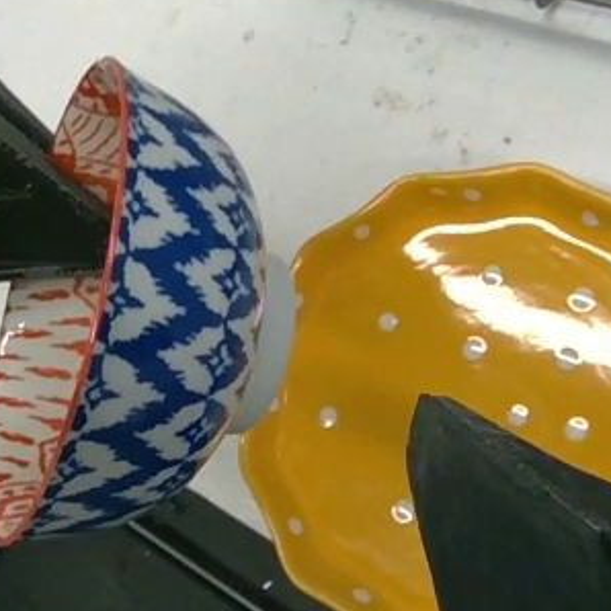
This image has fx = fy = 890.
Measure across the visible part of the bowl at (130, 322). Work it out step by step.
Actual span ≈ 9.2 cm
Edges: (87, 530), (182, 104)
Span in the image = √((182 − 87)² + (530 − 104)²) = 436 px
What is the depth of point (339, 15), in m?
0.488
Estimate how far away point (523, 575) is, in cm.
9.6
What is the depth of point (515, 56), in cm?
43.2
